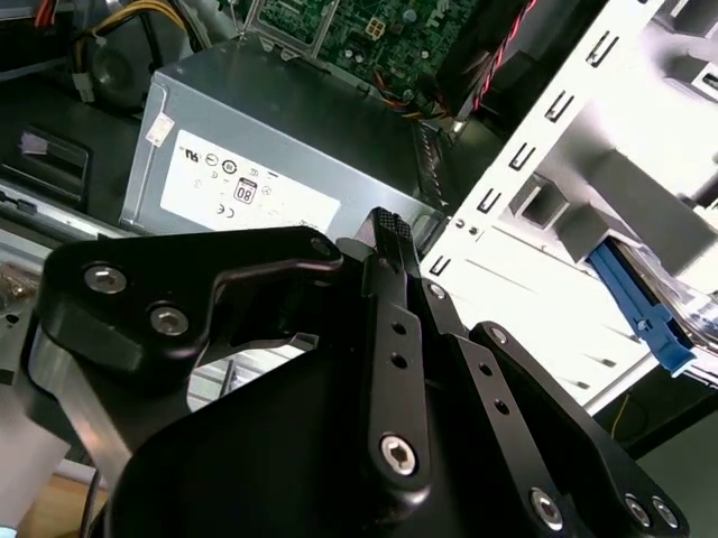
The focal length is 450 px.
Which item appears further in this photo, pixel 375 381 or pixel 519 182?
pixel 519 182

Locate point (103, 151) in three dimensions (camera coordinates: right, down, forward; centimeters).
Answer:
(-16.7, -7.6, 28.9)

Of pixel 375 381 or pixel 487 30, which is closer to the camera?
pixel 375 381

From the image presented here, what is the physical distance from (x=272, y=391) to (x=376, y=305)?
0.105 ft

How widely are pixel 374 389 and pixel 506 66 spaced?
151mm

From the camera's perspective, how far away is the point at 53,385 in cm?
7.4

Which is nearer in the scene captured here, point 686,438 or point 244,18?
point 244,18

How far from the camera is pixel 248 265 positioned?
0.09 m

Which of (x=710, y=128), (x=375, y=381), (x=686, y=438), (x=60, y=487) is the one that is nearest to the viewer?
(x=375, y=381)

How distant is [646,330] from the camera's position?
0.27 m

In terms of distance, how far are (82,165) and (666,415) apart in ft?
6.71

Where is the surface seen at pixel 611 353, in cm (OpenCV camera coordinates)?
(26.7, 9.1, 46.3)

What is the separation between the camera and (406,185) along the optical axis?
0.21 metres

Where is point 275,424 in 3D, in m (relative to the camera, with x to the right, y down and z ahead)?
(-0.013, 0.025, 0.069)

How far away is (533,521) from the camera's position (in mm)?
62

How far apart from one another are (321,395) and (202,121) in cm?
15.3

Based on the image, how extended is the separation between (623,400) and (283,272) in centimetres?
188.2

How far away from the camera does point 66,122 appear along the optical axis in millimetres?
296

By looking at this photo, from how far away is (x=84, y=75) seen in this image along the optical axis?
12.34 inches

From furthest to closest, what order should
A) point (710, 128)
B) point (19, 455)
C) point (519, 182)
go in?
point (19, 455)
point (710, 128)
point (519, 182)

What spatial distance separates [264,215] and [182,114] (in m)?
0.06

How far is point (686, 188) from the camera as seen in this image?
13.78 inches

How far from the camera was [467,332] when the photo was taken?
12.1cm
